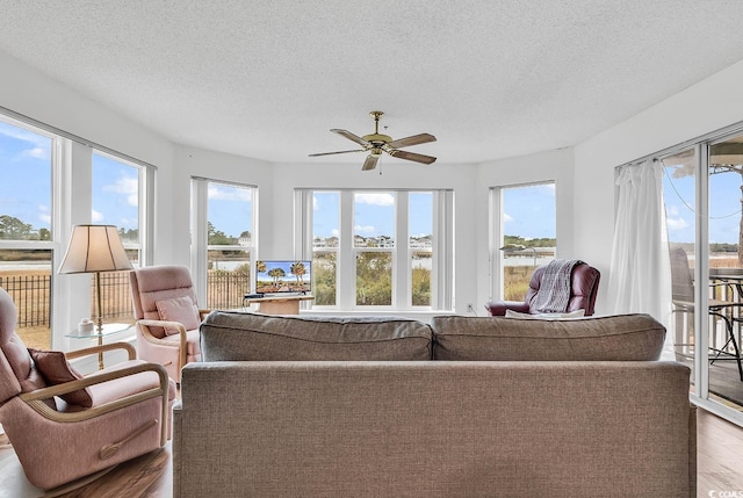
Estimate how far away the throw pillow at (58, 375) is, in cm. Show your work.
Edges: (39, 349), (86, 408)
Physical span: about 34.3 cm
Span in pixels = sqrt((86 - 39)^2 + (408 - 349)^2) = 75 px
Focal length: about 380 px
Depth = focal length * physical span / span in pixels = 380 * 34.3 / 75 = 173.8 cm
